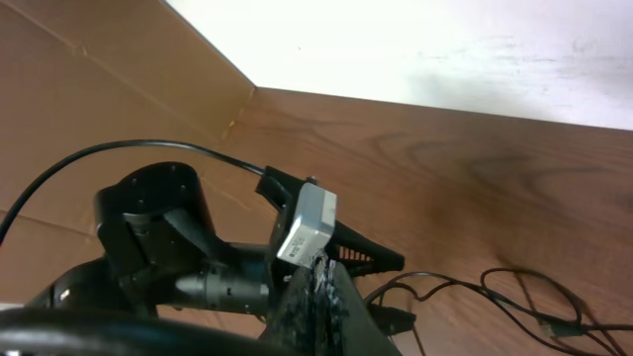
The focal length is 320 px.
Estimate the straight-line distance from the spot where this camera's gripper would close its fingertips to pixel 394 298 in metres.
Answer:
0.476

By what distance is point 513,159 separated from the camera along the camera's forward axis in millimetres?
513

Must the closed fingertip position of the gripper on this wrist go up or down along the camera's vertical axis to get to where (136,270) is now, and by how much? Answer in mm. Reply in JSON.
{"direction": "down", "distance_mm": 33}

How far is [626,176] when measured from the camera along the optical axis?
0.426 meters

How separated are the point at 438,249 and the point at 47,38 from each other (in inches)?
35.12

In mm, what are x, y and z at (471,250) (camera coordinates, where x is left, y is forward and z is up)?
(-242, 490, -114)

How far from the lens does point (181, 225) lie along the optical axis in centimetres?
21.9

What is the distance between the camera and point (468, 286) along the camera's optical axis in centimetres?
47.0

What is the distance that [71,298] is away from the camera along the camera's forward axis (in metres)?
0.235

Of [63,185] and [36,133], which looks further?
[63,185]

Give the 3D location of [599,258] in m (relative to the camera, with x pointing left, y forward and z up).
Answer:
(-0.364, 0.404, -0.105)

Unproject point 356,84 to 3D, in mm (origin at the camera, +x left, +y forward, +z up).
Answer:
(-95, 711, 204)

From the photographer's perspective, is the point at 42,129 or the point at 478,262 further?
the point at 42,129

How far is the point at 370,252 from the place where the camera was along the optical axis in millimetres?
273

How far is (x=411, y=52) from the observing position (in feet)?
1.724

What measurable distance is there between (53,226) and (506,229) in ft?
3.178

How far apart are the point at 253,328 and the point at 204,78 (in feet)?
2.258

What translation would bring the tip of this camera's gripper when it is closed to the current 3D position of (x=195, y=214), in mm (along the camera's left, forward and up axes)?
(83, 129, 9)

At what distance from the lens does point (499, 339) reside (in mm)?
424

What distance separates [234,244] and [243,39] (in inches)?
25.60

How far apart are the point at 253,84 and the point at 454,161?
2.309 ft

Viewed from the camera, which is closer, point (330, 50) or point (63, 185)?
point (330, 50)

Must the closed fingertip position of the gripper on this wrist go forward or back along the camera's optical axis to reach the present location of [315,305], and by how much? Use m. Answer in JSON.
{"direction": "back", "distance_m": 0.020}

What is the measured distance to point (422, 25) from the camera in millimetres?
461

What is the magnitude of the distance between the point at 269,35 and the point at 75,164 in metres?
0.563

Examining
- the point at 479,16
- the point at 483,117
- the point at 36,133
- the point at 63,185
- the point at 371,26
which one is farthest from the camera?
the point at 63,185

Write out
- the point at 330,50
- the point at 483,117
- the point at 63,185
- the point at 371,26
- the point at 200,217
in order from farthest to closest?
1. the point at 63,185
2. the point at 330,50
3. the point at 483,117
4. the point at 371,26
5. the point at 200,217
